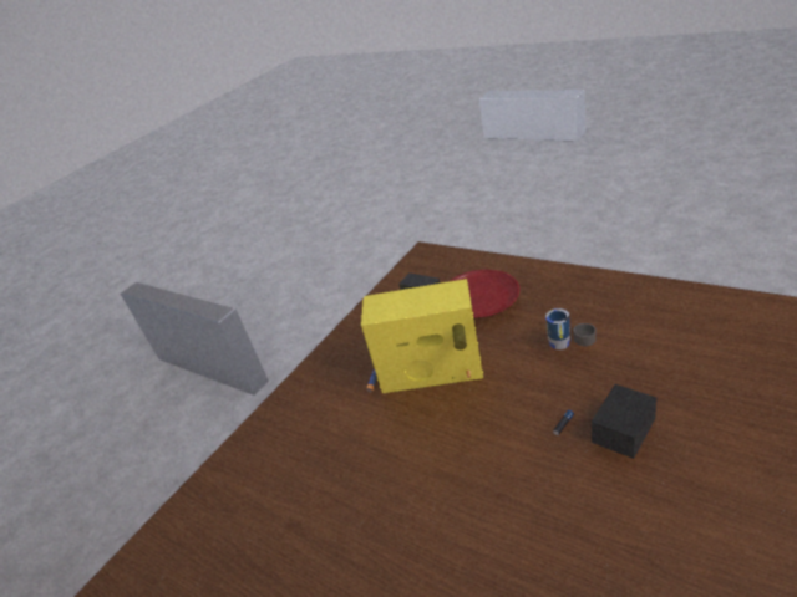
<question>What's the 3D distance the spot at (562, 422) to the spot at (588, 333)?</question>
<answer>20.2 centimetres</answer>
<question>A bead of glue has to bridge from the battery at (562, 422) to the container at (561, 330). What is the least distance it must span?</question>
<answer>13.8 centimetres</answer>
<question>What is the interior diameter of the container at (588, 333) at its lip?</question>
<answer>3.2 centimetres</answer>
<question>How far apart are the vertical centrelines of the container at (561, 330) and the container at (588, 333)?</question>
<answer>4.2 centimetres</answer>
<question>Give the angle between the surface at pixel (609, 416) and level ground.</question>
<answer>0 degrees</answer>
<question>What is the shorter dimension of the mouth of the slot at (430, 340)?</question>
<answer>2.2 centimetres</answer>
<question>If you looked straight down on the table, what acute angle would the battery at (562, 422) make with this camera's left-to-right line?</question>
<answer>50 degrees</answer>
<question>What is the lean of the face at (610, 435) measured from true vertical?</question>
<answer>1 degree</answer>
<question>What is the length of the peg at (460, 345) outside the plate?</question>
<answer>4.0 centimetres</answer>
